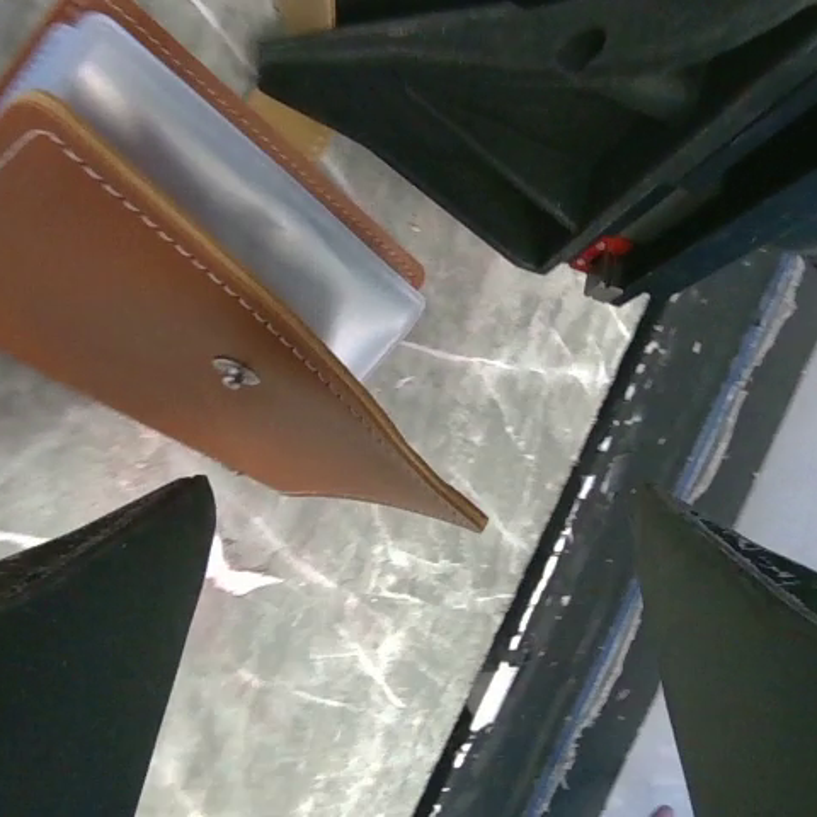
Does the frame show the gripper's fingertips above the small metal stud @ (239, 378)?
No.
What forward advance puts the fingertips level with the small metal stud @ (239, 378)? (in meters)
Roughly 0.020 m ahead of the tips.
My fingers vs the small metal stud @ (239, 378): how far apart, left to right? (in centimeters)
About 3.8 cm left, I think.
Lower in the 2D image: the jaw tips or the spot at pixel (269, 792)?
The spot at pixel (269, 792) is lower in the 2D image.
